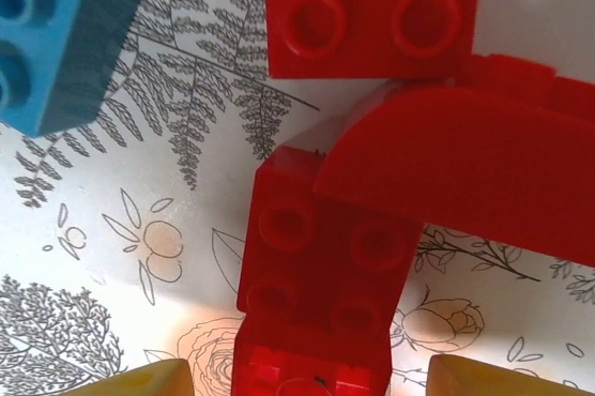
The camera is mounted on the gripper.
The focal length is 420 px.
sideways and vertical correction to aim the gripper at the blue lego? Left 1.8 inches / up 2.8 inches.
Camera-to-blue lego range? 2.7 inches.
